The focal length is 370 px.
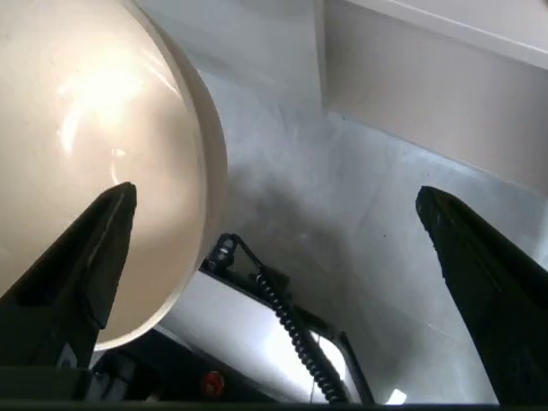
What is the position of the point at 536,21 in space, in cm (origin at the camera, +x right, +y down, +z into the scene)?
(16.0, -11.3, 24.0)

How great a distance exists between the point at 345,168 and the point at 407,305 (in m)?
0.253

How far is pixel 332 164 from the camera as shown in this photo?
0.674m

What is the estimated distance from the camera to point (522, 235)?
61.8 cm

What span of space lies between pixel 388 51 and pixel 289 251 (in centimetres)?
35.7

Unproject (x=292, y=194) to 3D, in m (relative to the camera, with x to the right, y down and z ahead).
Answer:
(0.032, -0.019, 0.682)

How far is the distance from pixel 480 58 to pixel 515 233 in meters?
0.285

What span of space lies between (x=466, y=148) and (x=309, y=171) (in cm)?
25.3

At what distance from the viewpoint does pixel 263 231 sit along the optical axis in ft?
2.251

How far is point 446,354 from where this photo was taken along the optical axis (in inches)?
24.59

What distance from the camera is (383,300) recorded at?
2.115 ft

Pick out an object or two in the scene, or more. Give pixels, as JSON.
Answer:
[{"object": "bowl", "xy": [59, 148]}]

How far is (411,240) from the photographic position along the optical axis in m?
0.646

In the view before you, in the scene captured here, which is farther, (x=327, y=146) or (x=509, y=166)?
(x=327, y=146)

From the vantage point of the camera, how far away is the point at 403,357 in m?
0.632

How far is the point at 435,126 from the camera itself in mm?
527
